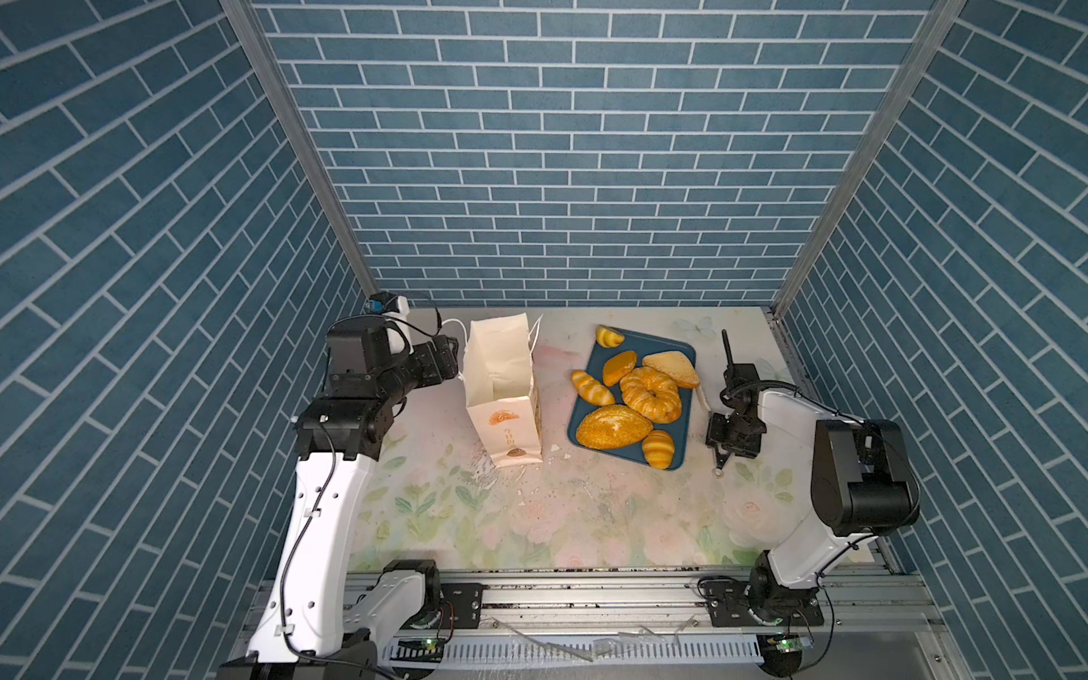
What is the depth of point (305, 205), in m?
0.936
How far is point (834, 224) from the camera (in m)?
1.034
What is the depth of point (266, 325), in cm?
79.8
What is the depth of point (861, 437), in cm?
53.1
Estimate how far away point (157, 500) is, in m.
0.582
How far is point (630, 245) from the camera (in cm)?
111.1
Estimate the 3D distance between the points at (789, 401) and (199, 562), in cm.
93.8
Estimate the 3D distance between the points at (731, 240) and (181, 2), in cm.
114.8
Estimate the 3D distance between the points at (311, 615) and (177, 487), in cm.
41.4
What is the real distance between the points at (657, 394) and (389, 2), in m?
0.922
